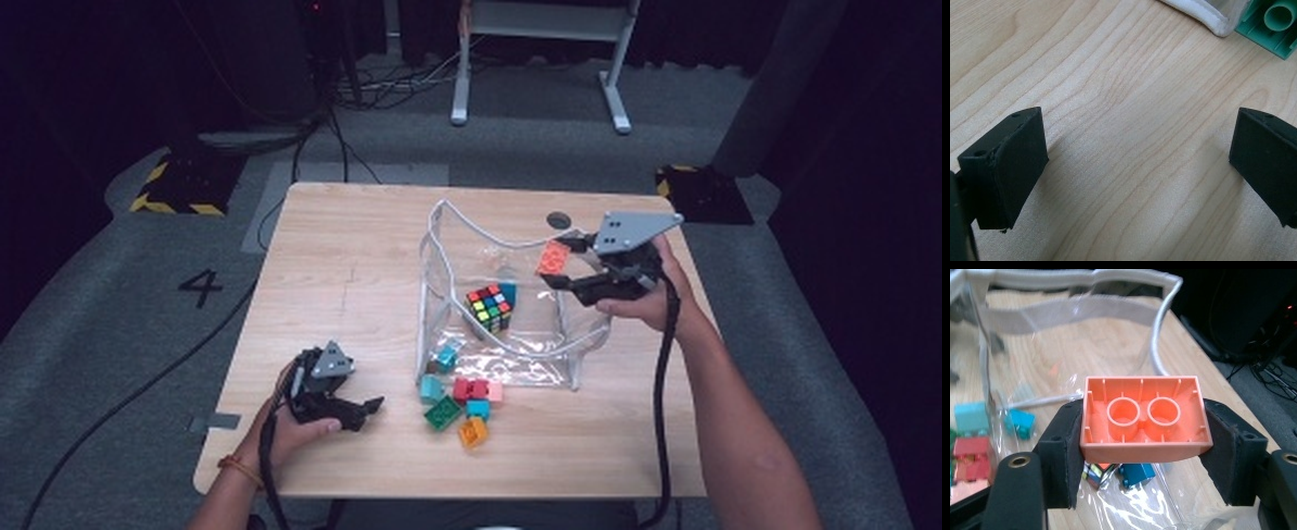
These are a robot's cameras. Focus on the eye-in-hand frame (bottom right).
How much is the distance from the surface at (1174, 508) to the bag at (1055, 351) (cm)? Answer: 31.2 centimetres
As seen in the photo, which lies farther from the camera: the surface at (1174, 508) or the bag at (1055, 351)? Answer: The bag at (1055, 351)
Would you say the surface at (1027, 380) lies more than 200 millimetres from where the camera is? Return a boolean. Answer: True
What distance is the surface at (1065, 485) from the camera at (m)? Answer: 0.069 metres
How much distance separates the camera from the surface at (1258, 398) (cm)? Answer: 157.8 centimetres
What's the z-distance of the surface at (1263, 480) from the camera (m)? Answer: 0.067 metres
